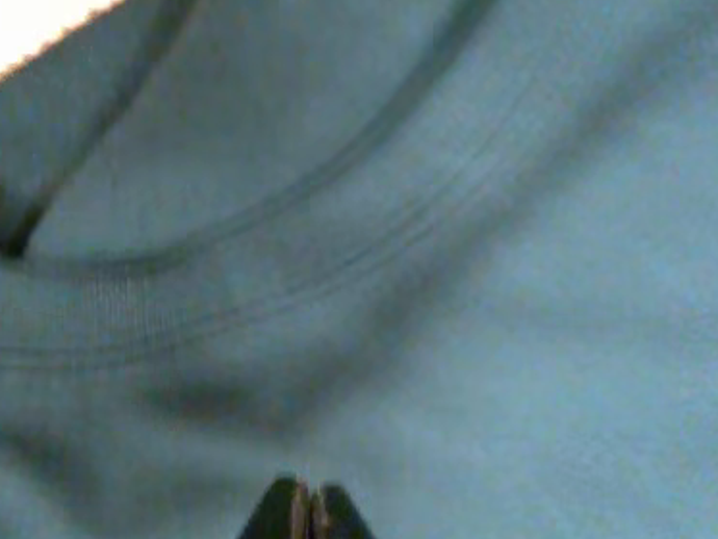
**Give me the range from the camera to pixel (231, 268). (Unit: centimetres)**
13.5 cm

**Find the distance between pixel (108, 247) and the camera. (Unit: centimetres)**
13.1 cm

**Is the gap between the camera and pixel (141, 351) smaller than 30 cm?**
yep

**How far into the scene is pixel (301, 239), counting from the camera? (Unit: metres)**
0.136 m

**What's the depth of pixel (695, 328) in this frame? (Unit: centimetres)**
15.8 cm

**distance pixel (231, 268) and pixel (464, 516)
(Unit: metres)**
0.087 m

